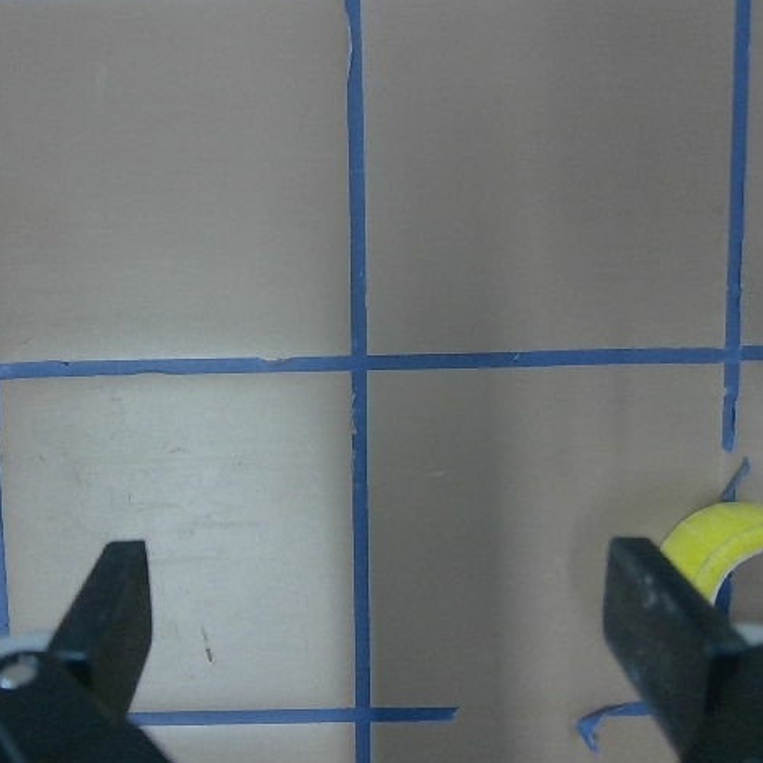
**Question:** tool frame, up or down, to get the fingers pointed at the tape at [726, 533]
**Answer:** down

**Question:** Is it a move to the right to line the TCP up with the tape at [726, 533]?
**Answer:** Yes.

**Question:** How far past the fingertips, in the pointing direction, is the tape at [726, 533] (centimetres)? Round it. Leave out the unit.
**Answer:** 29

